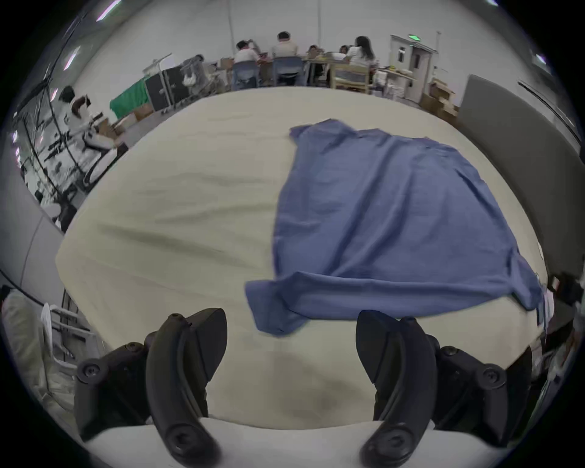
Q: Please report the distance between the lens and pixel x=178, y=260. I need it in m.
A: The depth is 0.21 meters.
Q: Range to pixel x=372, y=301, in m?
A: The depth is 0.18 meters.
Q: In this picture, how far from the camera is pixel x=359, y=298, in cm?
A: 18 centimeters from the camera.
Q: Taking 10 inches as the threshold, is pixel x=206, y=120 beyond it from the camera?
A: Yep.
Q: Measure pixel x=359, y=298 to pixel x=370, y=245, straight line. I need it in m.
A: Best guess: 0.07 meters.
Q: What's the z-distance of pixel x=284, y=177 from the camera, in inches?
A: Looks like 12 inches.
